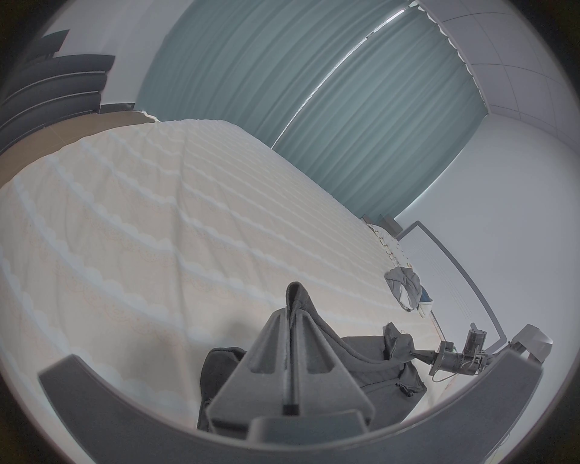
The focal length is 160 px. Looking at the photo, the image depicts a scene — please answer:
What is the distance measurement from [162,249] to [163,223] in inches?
1.73

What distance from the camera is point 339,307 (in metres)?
0.32

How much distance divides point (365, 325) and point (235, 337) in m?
0.33

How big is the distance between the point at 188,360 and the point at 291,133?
157.8 centimetres

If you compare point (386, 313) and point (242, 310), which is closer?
point (242, 310)

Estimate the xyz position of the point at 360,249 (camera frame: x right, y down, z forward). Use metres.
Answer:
(0.352, 0.085, 0.739)

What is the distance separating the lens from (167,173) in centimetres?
24.1

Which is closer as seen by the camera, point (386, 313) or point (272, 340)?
point (272, 340)

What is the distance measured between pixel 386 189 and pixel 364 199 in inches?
11.62

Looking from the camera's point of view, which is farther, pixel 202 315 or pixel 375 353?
pixel 375 353

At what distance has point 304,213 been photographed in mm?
554

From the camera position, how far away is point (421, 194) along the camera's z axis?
1.59m

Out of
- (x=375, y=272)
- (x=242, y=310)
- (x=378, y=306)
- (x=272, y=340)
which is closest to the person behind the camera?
(x=272, y=340)

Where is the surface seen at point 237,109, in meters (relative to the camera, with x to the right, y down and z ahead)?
(-0.468, -1.109, 1.153)

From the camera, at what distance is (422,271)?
1185 millimetres

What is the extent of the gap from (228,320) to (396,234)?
1985mm

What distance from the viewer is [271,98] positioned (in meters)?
1.11

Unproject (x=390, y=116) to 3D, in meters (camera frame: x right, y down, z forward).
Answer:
(0.981, -1.119, 1.135)

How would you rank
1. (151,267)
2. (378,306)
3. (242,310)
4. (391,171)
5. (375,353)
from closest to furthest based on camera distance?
(151,267)
(242,310)
(375,353)
(378,306)
(391,171)

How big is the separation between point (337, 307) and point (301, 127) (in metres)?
1.47

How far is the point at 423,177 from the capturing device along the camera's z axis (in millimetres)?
1481

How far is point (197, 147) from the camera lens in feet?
1.26

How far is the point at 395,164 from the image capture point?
1.42m
